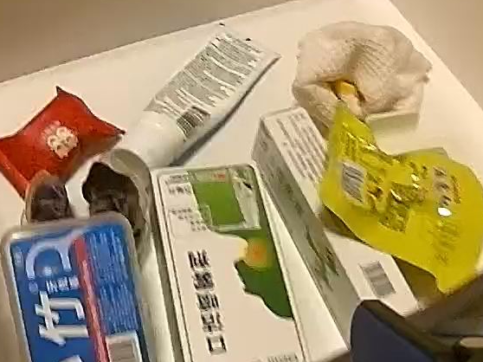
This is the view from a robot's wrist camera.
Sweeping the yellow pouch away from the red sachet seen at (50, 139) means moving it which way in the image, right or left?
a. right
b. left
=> a.
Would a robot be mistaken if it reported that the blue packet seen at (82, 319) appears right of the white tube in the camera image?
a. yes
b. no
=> a.
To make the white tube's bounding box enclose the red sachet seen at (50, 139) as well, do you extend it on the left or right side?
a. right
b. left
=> b.
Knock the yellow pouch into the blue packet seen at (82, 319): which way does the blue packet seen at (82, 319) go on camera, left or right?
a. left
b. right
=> a.
